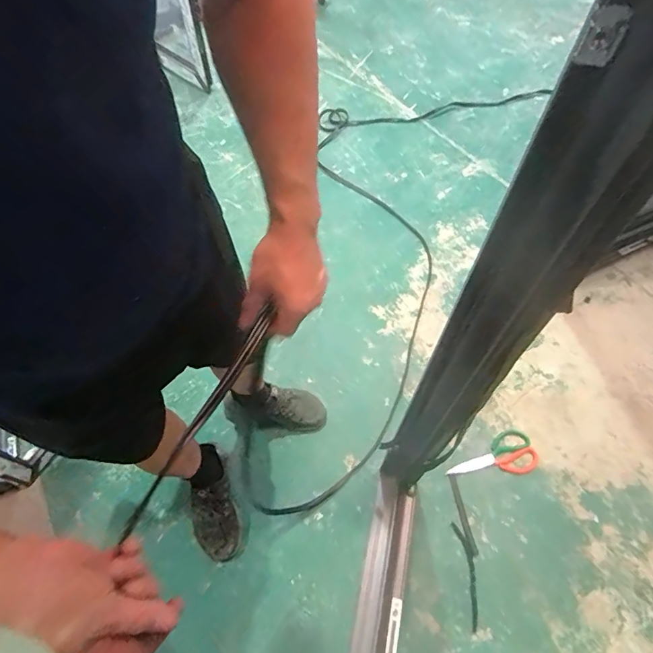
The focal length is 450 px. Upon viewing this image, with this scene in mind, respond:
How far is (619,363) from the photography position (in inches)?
51.23

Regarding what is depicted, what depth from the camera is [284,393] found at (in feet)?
3.90

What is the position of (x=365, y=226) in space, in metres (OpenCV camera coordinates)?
(0.138, -0.357, 1.609)

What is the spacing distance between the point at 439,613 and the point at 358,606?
0.598 ft

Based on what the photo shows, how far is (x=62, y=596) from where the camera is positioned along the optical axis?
0.34 metres

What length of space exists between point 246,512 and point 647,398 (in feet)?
3.69

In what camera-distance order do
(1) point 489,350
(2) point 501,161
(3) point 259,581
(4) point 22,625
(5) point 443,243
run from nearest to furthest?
1. (4) point 22,625
2. (1) point 489,350
3. (3) point 259,581
4. (5) point 443,243
5. (2) point 501,161

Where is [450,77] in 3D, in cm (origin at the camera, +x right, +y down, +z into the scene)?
(56.2, -112.6, 204.3)

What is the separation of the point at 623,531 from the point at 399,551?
1.771 feet

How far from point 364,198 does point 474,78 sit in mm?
1035

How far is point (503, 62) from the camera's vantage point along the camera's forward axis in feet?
7.05

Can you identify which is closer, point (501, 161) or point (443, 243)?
point (443, 243)

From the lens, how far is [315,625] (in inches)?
39.05

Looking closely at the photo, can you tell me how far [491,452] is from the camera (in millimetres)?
1192

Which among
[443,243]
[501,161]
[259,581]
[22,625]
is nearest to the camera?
[22,625]

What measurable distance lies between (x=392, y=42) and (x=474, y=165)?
0.93 meters

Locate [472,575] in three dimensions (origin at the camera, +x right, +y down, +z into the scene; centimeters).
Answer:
(33.5, 57.0, 103.5)

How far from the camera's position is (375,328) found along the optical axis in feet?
4.59

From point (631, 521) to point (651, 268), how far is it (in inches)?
32.99

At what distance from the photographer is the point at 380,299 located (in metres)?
1.46

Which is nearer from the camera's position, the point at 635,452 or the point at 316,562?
the point at 316,562

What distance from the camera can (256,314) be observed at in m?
0.52
